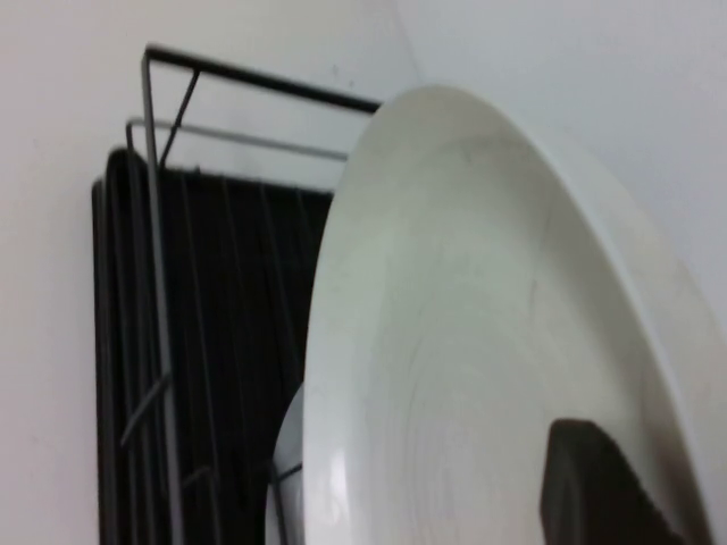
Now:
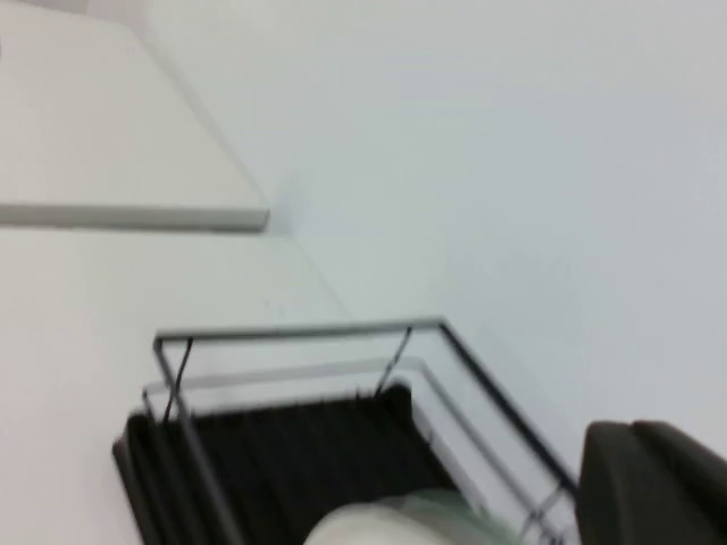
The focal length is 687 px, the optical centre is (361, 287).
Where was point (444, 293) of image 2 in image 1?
[548, 99]
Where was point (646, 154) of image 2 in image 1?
out of view
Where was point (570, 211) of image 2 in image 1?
out of view
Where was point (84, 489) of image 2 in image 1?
[42, 220]
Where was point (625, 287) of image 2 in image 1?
out of view
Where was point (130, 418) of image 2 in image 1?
[111, 153]
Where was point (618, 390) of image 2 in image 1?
out of view
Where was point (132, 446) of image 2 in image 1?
[107, 185]
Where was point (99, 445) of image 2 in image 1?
[73, 175]
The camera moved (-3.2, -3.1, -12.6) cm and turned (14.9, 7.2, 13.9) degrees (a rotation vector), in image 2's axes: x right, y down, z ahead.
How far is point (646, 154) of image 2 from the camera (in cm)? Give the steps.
Match in image 1: out of view, so can't triangulate
Depth ≈ 51.3 cm
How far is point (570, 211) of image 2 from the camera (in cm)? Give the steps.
Match in image 1: out of view, so can't triangulate
Depth ≈ 57.3 cm
